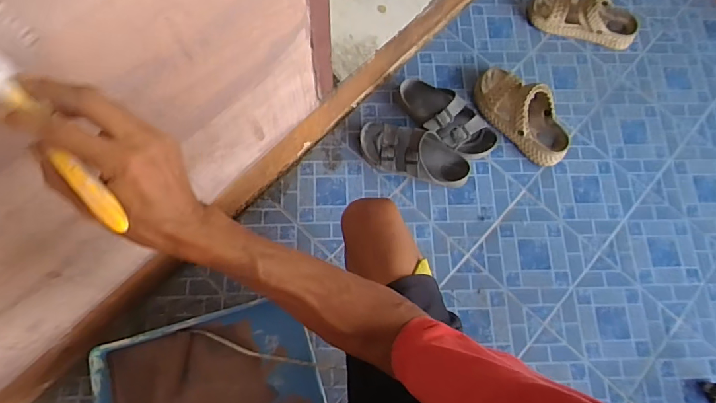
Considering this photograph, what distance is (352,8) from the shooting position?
3.095 feet

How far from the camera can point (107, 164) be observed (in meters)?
0.294

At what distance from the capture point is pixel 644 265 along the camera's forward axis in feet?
3.104

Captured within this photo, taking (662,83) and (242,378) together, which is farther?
(662,83)

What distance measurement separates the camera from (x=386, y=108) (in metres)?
1.009

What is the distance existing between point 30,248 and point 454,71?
89.0 cm

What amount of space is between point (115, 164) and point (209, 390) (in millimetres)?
621

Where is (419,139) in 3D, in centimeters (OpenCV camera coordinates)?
(12.4, -12.7, 89.1)

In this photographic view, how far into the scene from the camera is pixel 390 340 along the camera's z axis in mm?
397

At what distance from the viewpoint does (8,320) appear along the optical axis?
0.594m

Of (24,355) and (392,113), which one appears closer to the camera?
(24,355)

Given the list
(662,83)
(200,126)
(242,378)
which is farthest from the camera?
(662,83)

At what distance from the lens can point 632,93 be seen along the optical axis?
3.474 ft

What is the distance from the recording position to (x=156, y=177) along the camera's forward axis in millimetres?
318

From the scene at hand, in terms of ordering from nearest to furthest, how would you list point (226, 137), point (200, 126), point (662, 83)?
point (200, 126)
point (226, 137)
point (662, 83)

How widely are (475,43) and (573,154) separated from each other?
14.01 inches

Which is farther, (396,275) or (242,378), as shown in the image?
(242,378)

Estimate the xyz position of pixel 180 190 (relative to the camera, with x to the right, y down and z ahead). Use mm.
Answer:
(-139, -9, 343)

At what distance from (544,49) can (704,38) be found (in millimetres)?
440

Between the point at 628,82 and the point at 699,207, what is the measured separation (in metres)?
0.332

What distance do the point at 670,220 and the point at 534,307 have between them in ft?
1.265

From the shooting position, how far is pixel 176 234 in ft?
1.108

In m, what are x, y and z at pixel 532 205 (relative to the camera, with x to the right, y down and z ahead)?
(0.380, 0.009, 0.953)
